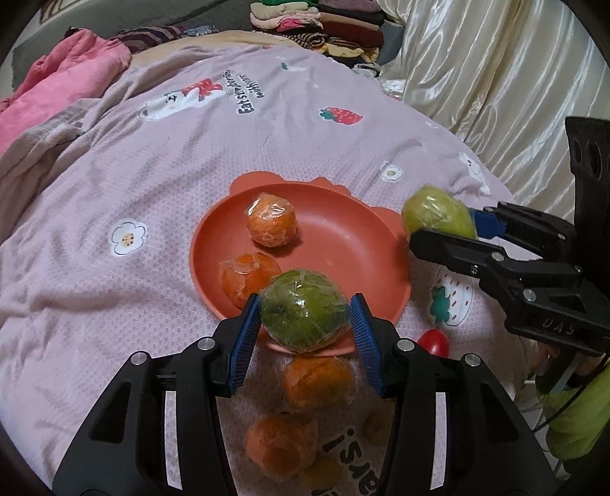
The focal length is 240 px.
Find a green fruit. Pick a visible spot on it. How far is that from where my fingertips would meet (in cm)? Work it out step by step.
Where the fingertips would meet: at (304, 305), depth: about 13.1 cm
Green fruit: at (304, 307), depth: about 10.1 cm
Ahead = object depth - fingertip depth = 10.1 - 13.1 = -3.0 cm
Right of the fingertips: about 0.0 cm
Down from the fingertips: about -0.7 cm
Straight-line distance = sqrt(ahead^2 + right^2 + down^2) = sqrt((-3.0)^2 + 0.0^2 + (-0.7)^2) = 3.1 cm
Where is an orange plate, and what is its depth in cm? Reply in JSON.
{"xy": [352, 242], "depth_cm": 18.8}
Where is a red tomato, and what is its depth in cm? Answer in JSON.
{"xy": [433, 340], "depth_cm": 14.5}
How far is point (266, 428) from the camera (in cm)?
9.6
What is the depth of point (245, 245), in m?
0.172
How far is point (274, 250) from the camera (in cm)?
17.9
